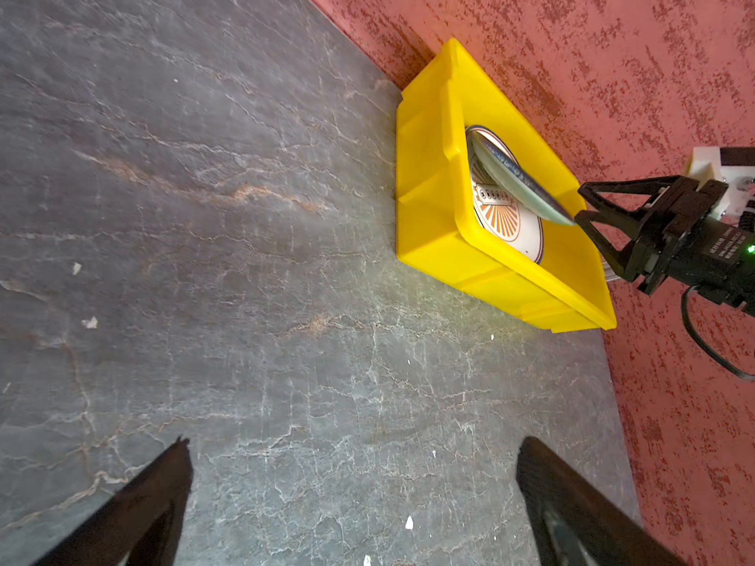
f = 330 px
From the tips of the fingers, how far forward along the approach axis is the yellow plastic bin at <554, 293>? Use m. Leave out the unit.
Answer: 0.257
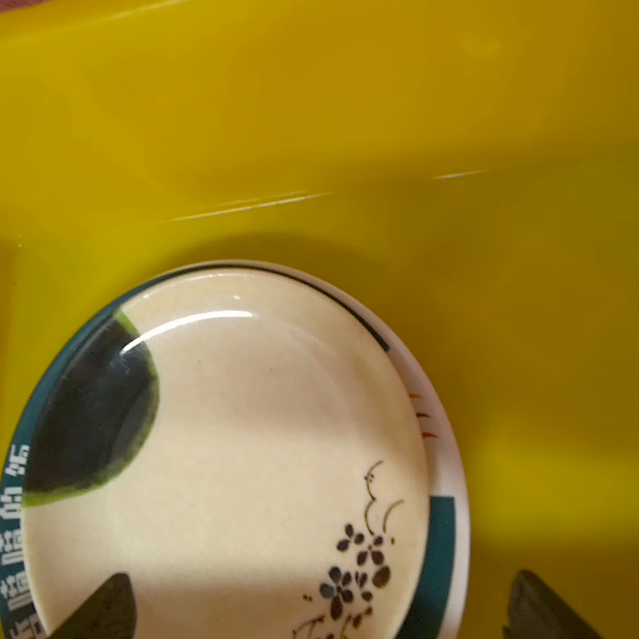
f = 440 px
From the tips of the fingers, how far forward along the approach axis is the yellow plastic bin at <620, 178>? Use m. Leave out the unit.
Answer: 0.123
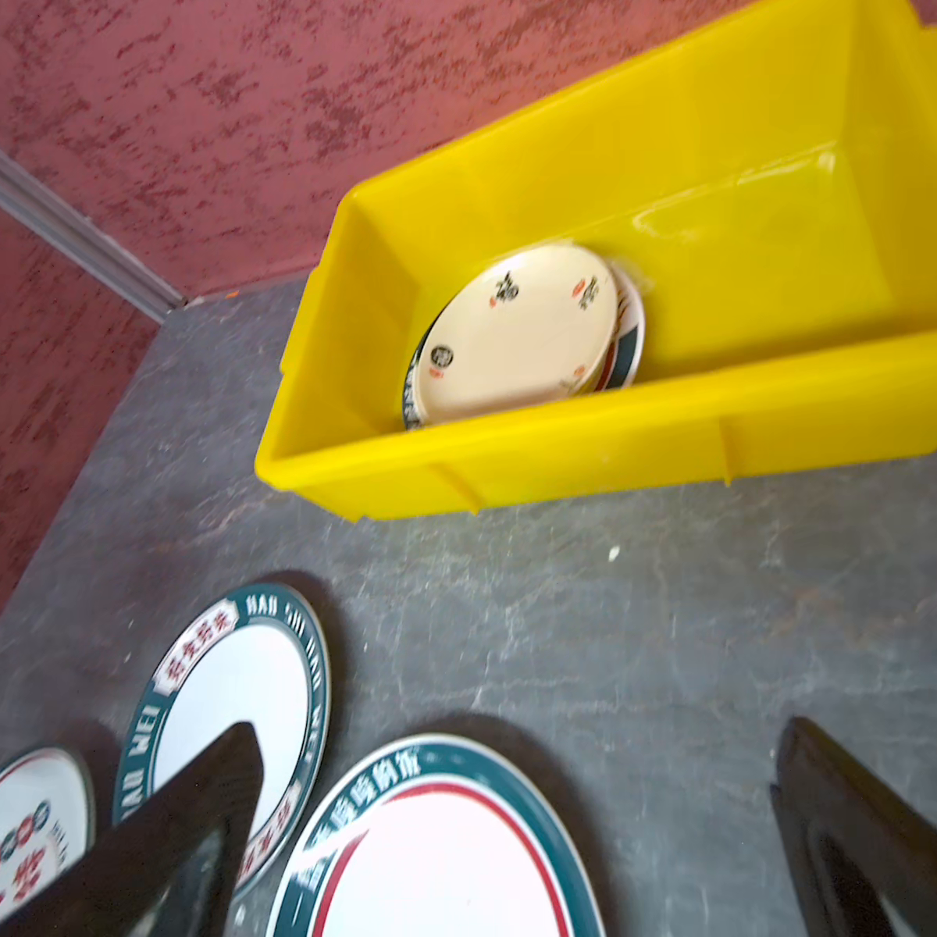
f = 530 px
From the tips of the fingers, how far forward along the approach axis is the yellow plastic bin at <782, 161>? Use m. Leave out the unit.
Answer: 0.342
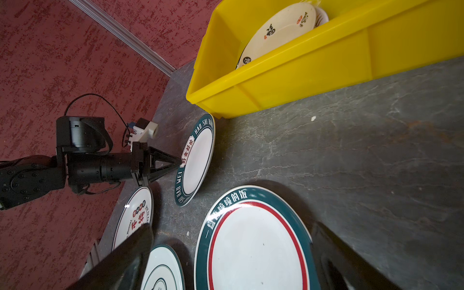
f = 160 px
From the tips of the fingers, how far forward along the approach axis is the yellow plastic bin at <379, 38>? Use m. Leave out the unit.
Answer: 0.113
